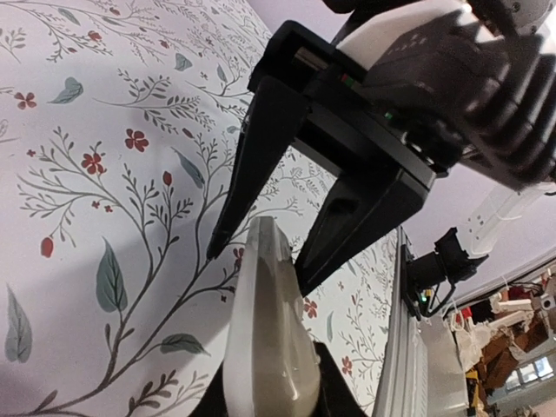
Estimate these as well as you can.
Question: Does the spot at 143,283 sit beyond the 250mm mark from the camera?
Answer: no

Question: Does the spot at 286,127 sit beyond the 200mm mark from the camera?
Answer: no

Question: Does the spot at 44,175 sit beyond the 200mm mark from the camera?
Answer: no

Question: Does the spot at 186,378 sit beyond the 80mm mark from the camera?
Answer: yes

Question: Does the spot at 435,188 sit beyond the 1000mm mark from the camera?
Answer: no

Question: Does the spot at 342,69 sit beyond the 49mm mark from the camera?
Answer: yes

